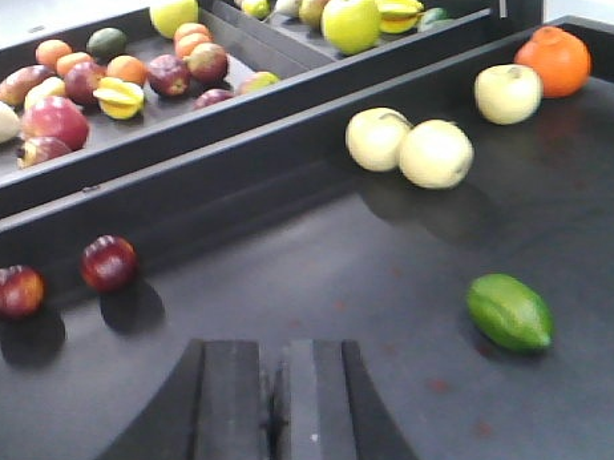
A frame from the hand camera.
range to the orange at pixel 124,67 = 48 inches.
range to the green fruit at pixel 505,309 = 22 inches.
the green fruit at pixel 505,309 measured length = 3 inches.
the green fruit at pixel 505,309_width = 2 inches.
